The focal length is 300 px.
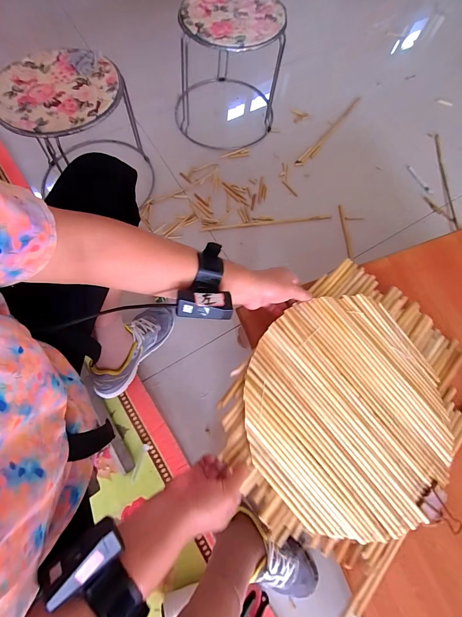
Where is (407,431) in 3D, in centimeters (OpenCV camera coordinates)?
(27.5, 18.8, 51.3)

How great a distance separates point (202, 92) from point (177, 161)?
0.468m

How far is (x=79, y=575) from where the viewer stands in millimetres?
280

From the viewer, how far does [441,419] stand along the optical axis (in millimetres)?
540

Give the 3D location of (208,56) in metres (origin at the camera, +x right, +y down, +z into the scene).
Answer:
(-0.085, -0.941, 1.011)

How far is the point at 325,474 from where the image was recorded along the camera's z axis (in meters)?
0.463

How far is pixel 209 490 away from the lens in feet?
1.254

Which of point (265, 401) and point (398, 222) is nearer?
point (265, 401)

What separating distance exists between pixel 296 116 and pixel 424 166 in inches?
19.13

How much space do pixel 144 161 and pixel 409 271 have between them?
84.2 centimetres

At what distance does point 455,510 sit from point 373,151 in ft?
3.317

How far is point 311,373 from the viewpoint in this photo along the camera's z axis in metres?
0.495

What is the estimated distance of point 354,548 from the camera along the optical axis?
470 mm

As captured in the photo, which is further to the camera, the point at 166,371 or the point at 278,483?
the point at 166,371

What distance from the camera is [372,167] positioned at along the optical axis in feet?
3.317

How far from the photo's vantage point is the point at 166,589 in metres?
0.640

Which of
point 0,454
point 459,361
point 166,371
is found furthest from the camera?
point 166,371

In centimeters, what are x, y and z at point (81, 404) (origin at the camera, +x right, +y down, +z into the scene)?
(-20.4, 12.6, 40.2)

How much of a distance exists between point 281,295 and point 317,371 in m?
0.141

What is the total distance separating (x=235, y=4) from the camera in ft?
2.597

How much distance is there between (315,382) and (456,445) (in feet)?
0.830

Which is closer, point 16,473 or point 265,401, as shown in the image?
point 16,473

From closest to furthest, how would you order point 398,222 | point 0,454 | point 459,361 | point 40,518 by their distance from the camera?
point 0,454, point 40,518, point 459,361, point 398,222
